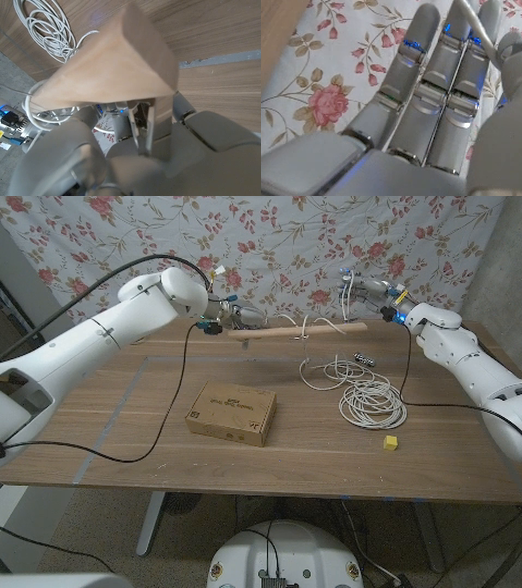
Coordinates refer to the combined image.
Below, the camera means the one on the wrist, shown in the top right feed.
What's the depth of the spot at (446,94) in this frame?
Approximately 11.3 cm
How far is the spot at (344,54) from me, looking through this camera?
Approximately 43.6 cm
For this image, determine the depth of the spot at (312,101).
Approximately 41.2 cm
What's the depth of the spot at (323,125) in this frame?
Approximately 39.8 cm
